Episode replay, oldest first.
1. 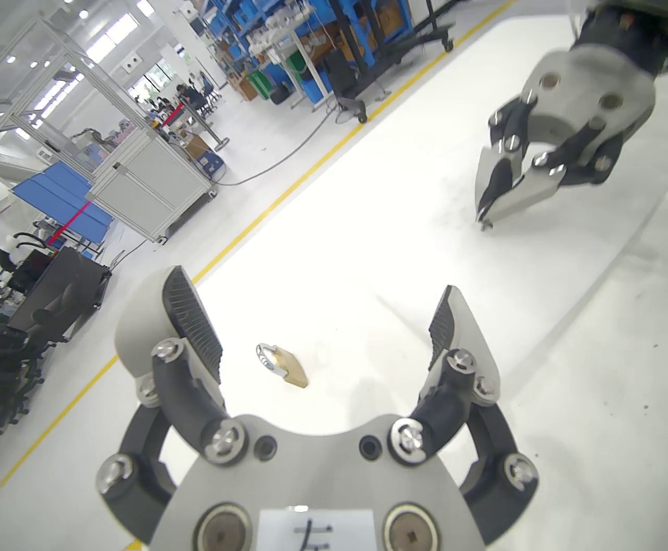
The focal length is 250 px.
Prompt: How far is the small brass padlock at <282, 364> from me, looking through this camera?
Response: 0.25 metres

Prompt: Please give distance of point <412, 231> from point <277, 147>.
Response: 2.89 metres

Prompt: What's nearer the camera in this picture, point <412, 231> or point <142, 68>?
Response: point <412, 231>

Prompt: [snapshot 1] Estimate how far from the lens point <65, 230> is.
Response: 4.73 metres

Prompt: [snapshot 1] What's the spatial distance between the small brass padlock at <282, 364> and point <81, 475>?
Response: 2.37 metres

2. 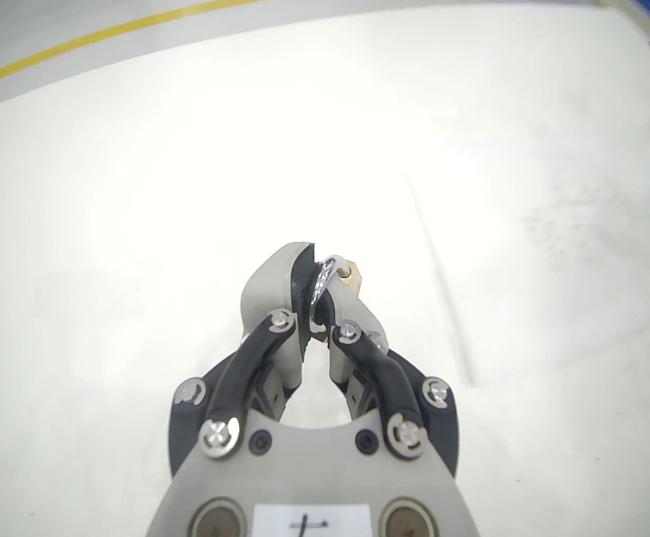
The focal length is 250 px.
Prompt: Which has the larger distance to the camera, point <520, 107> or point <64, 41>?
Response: point <64, 41>

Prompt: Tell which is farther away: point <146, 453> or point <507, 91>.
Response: point <507, 91>

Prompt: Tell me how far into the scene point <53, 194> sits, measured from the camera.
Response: 0.19 metres

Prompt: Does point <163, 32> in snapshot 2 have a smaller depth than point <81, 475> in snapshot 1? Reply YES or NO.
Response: YES

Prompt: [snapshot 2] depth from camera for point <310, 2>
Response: 1.32 metres

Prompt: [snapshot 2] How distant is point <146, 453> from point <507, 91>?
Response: 0.45 metres

